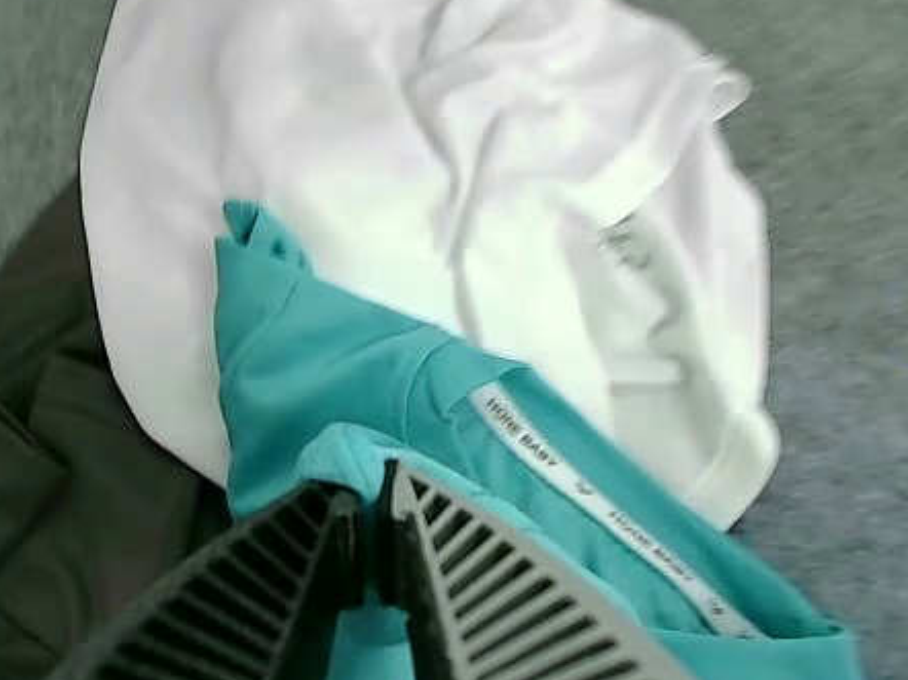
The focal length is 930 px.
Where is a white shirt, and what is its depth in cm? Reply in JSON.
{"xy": [487, 150], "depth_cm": 32.1}
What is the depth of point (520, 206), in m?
0.313
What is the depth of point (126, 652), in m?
0.091
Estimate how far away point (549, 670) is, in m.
0.088
